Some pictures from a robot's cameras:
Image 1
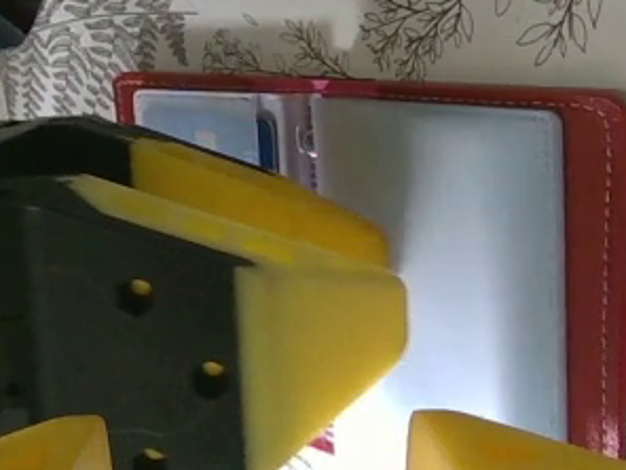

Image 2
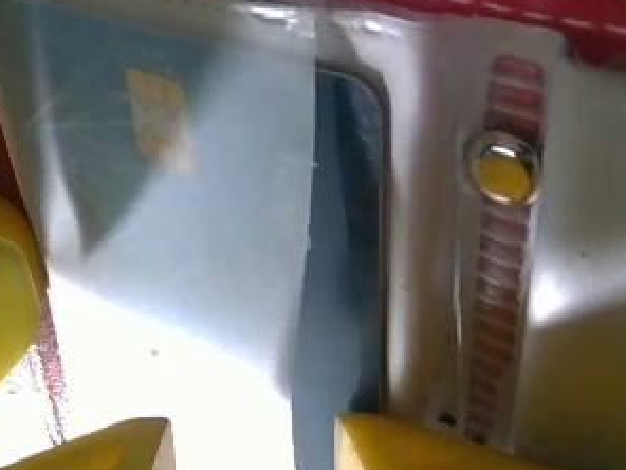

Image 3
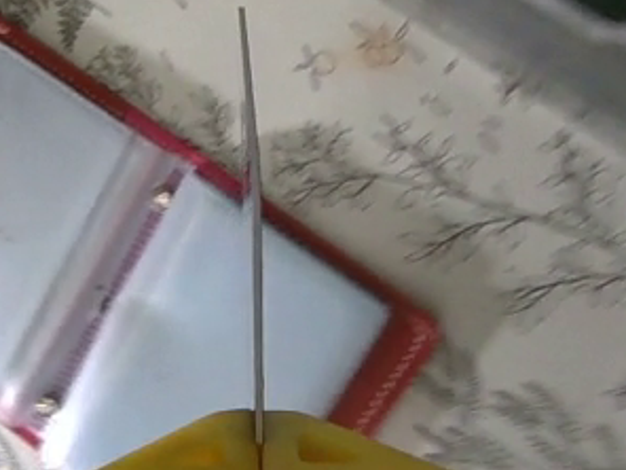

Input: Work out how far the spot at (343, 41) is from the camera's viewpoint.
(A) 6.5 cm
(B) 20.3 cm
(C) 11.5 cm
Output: (B) 20.3 cm
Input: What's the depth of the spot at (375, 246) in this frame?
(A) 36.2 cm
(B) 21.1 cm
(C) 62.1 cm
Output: (B) 21.1 cm
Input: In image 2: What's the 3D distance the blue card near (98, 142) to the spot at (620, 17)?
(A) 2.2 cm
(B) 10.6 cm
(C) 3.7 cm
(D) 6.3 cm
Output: (D) 6.3 cm
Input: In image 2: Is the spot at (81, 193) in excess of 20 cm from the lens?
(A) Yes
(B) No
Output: (B) No
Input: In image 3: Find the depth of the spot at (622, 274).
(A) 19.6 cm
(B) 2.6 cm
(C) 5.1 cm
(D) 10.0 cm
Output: (A) 19.6 cm
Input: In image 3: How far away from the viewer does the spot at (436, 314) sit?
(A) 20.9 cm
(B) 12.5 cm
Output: (A) 20.9 cm
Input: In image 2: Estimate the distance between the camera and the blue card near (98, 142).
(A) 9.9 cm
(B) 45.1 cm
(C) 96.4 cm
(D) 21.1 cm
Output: (A) 9.9 cm
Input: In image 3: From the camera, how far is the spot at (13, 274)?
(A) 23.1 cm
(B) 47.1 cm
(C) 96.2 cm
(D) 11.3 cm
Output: (A) 23.1 cm
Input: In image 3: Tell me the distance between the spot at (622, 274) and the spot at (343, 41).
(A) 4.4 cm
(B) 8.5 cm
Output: (B) 8.5 cm
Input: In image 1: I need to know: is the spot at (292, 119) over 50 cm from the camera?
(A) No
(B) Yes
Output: (A) No
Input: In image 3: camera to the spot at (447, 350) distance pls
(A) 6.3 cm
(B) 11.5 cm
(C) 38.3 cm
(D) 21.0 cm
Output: (D) 21.0 cm
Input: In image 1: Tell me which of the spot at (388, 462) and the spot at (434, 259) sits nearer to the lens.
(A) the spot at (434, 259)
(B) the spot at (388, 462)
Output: (A) the spot at (434, 259)
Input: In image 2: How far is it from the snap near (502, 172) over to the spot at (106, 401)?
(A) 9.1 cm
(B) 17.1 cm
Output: (A) 9.1 cm
